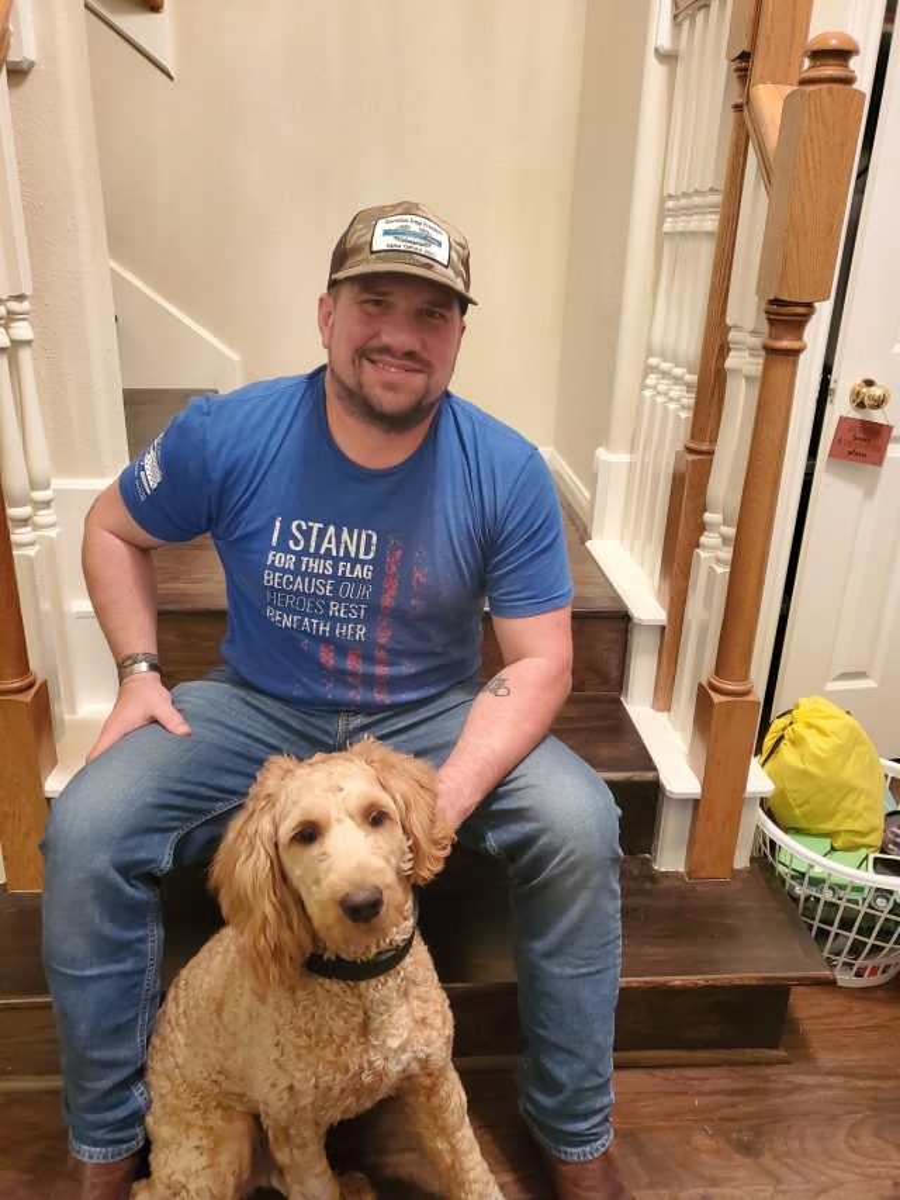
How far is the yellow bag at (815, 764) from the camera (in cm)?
182.3
